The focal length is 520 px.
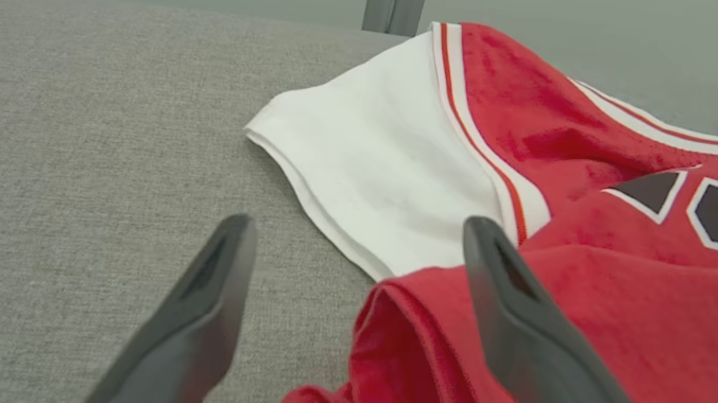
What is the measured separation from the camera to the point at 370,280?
0.632ft

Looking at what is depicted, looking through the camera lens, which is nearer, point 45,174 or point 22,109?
point 45,174

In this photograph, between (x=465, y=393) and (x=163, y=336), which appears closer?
(x=163, y=336)

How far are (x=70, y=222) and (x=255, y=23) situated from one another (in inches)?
8.73

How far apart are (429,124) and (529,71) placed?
76 millimetres

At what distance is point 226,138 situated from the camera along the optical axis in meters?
0.238

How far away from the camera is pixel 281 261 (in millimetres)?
191

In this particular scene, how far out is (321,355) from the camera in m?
0.167

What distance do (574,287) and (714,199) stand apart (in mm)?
81

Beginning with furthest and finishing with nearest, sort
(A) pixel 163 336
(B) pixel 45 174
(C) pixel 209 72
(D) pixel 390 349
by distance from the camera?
(C) pixel 209 72 → (B) pixel 45 174 → (D) pixel 390 349 → (A) pixel 163 336

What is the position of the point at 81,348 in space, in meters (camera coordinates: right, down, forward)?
(-0.085, 0.045, 0.153)

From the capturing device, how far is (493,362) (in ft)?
0.286

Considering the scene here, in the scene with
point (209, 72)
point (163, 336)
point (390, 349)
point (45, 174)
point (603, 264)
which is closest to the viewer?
point (163, 336)

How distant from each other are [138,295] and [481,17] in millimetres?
636

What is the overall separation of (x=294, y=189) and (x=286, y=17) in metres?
0.493

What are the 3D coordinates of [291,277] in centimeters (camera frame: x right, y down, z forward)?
(-2.4, 2.8, 18.7)

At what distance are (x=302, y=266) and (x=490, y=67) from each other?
0.505 ft

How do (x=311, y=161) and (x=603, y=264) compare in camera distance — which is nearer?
(x=603, y=264)

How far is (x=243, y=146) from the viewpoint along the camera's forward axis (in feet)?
0.776

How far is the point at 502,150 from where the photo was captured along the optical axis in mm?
246

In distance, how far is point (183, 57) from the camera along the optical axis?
0.291 m

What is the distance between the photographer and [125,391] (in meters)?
0.066

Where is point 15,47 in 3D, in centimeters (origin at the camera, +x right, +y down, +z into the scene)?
(-18.7, -8.4, 27.1)
